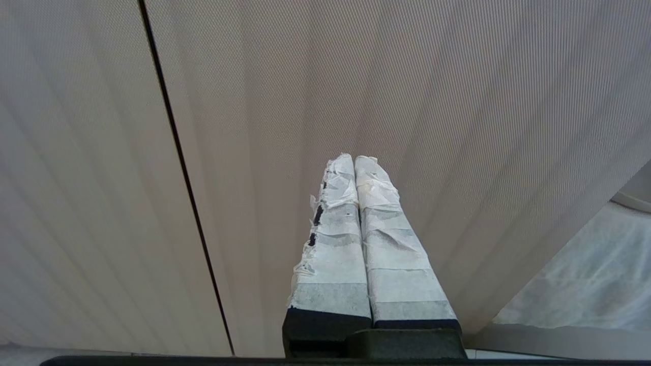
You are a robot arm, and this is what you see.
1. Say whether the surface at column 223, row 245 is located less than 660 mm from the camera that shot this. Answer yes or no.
yes
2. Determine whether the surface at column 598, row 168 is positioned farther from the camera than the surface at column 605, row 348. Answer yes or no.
no
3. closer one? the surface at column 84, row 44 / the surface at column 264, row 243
the surface at column 84, row 44
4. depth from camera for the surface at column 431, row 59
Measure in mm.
~228 mm
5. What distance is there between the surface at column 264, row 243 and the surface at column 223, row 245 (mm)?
~48 mm
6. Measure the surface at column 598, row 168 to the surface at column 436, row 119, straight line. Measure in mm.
~160 mm
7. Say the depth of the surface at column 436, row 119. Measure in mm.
~260 mm
